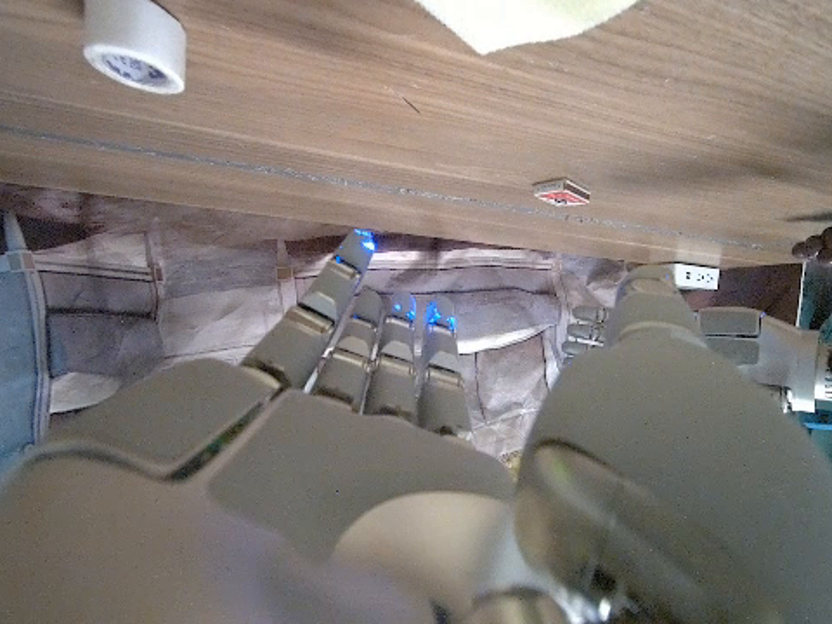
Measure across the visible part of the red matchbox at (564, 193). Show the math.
Actual size ≈ 6.2 cm
Opposite edges: (533, 193), (590, 193)
Apparent size = 590 − 533 = 57 px
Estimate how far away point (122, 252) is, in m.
0.585
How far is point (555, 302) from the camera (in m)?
0.843
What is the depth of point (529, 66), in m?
0.214
